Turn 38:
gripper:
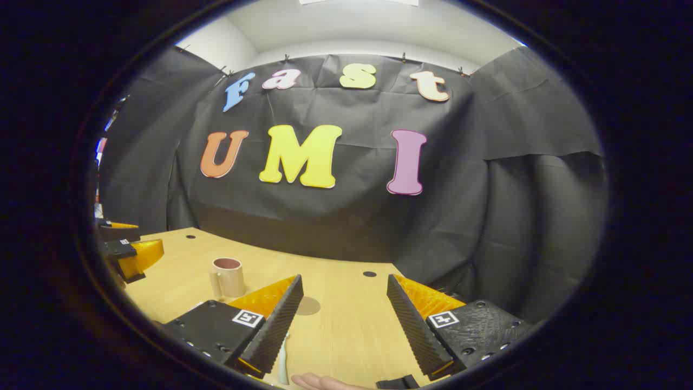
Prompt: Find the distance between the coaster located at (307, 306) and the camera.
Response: 14.7 in

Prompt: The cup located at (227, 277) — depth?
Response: 12.5 in

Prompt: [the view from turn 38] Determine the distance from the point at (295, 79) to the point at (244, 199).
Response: 32.9 in

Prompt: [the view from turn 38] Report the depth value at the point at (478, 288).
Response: 20.5 in

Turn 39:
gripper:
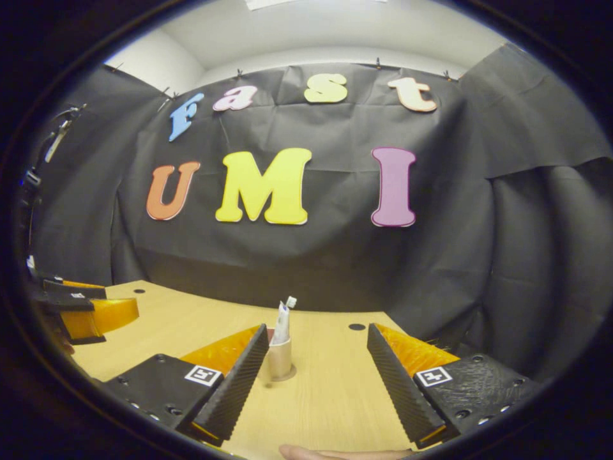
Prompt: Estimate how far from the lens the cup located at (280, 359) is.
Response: 12.1 in

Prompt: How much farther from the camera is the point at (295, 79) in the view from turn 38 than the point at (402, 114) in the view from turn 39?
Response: 5.0 in

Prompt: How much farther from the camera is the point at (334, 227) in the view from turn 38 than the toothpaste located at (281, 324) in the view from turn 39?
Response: 15.9 in

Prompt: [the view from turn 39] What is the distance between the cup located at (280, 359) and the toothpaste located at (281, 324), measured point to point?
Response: 3.2 in

